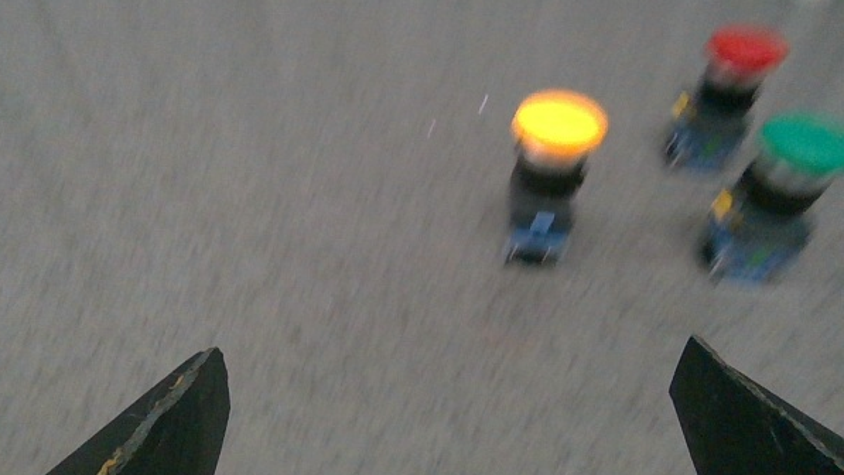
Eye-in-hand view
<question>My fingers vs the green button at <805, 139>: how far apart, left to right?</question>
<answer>right: 15.9 cm</answer>
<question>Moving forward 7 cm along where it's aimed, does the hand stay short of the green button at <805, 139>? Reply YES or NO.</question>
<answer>YES</answer>
